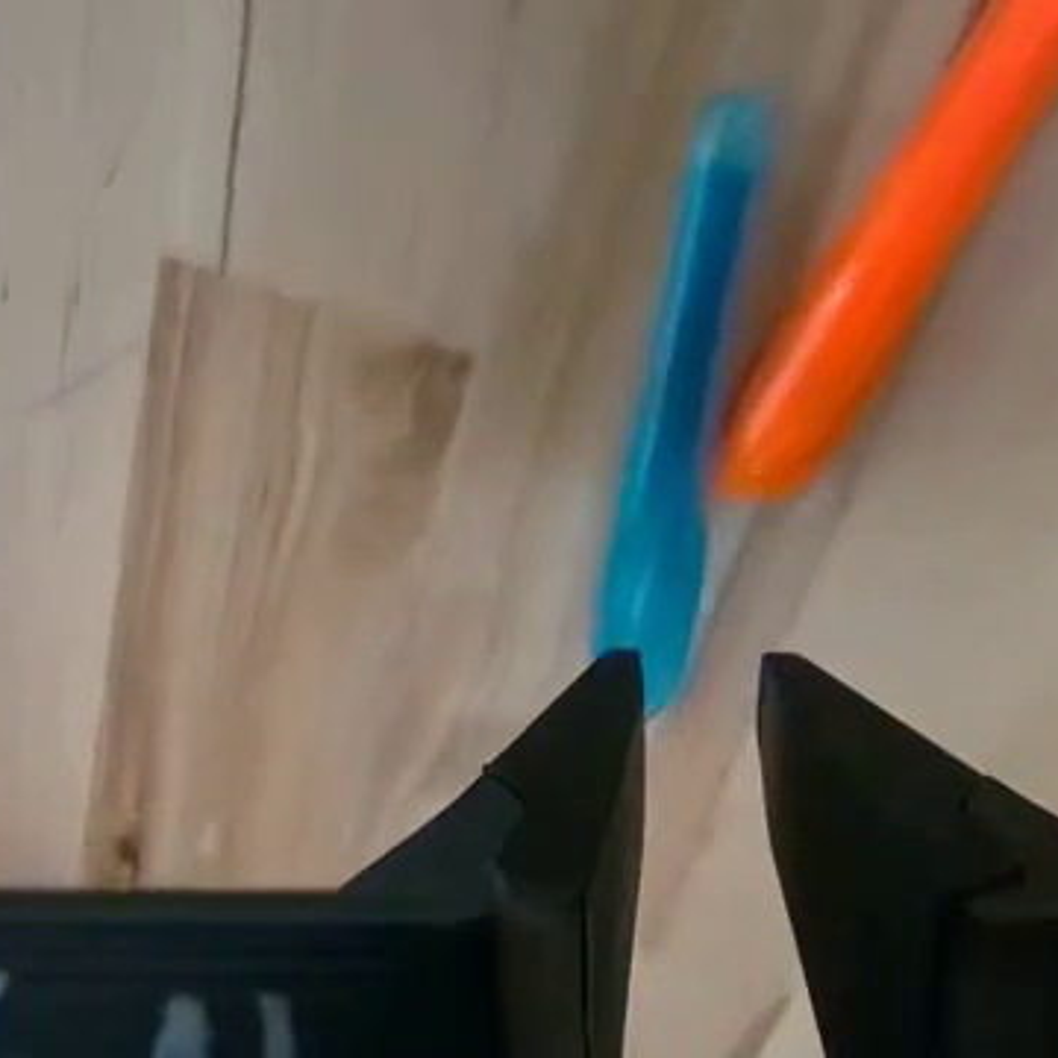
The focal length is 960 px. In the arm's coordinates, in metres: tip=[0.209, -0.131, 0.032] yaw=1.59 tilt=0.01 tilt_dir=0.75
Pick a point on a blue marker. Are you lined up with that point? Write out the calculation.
Blue marker: at (674, 442)
Where the gripper would land: (696, 592)
Error right in the picture ≈ -0.004 m
Error up in the picture ≈ 0.023 m
Picture right, in the arm's axes = (cos(yaw), sin(yaw)) = (cos(1.59), sin(1.59)) = (-0.019, 1.000)
Picture up, in the arm's axes = (-sin(yaw), cos(yaw)) = (-1.000, -0.019)
Move = error right · picture right + error up · picture up = -0.004 · (-0.019, 1.000) + 0.023 · (-1.000, -0.019) = (-0.023, -0.004) m
Goal = tip + move = (0.209, -0.131) + (-0.023, -0.004) = (0.186, -0.135) m
Distance to move = √((-0.023)² + (-0.004)²) = 0.023 m
Lined up (within 0.02 m)? 0.023 ≥ 0.02, so no
